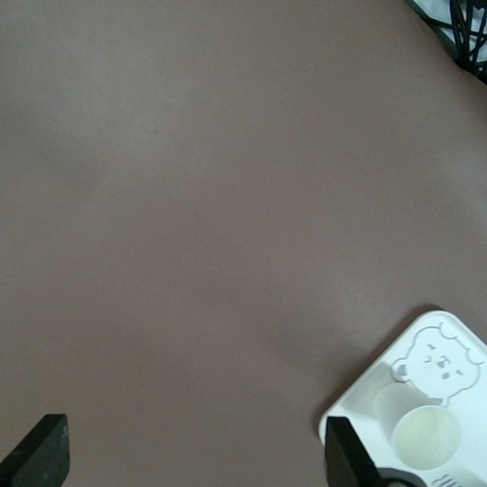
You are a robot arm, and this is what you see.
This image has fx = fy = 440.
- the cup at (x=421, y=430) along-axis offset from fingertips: 0.29 m
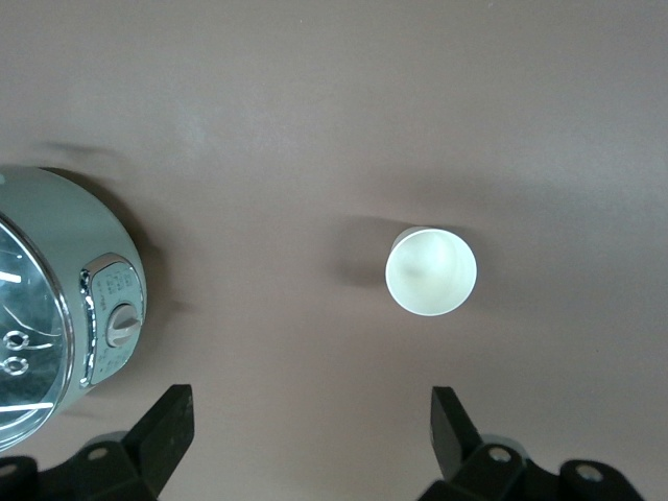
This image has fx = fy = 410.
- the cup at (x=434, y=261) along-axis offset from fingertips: 0.26 m
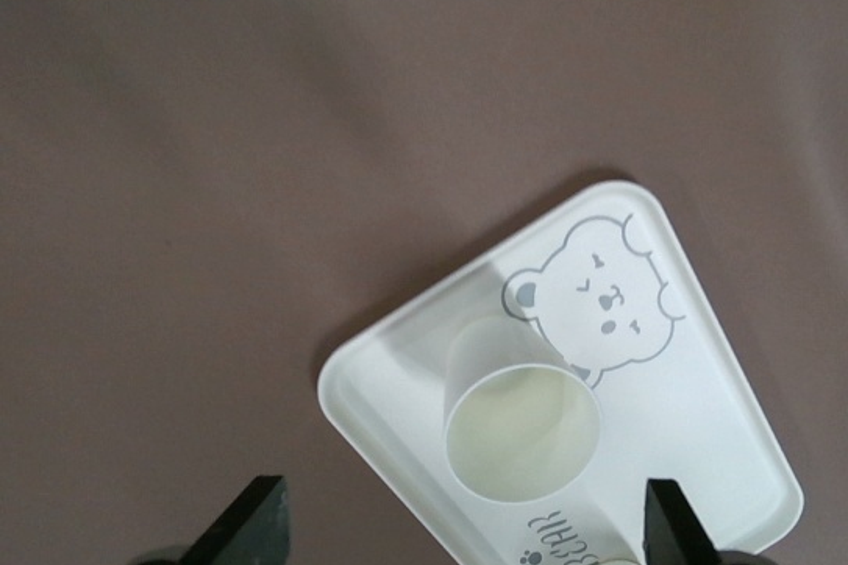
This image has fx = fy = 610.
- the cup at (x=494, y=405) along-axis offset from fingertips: 0.19 m
